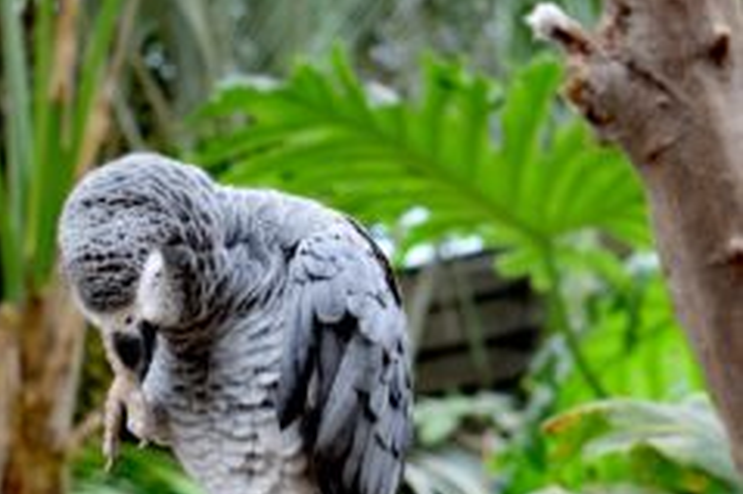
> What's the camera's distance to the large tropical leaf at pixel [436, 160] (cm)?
228 centimetres
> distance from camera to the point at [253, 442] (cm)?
159 centimetres
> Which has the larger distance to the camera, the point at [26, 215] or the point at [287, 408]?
the point at [26, 215]
